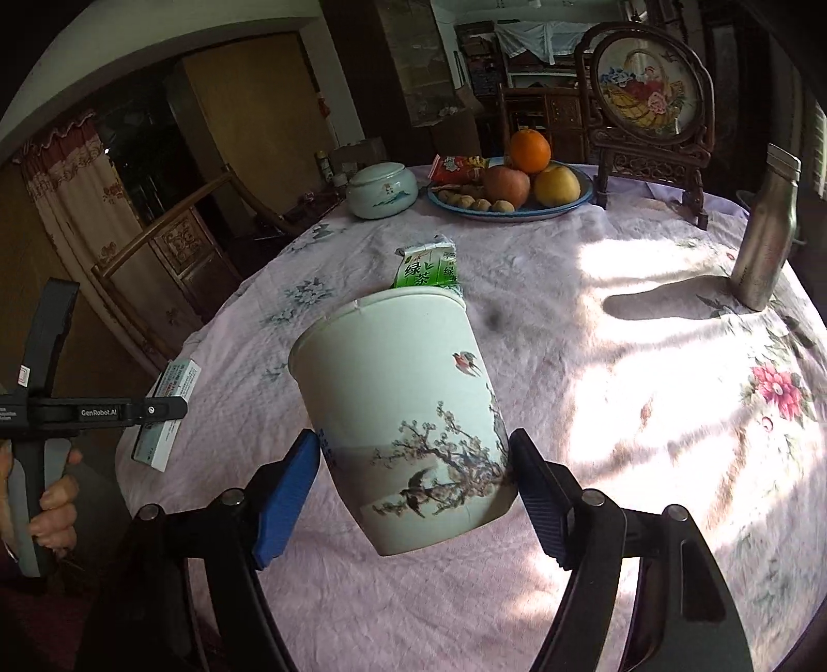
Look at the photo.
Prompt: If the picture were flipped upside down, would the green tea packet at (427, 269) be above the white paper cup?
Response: no

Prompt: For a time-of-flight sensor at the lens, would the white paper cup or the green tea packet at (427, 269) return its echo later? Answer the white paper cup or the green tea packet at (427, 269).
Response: the green tea packet

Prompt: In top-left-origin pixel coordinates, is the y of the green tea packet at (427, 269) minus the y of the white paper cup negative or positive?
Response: negative

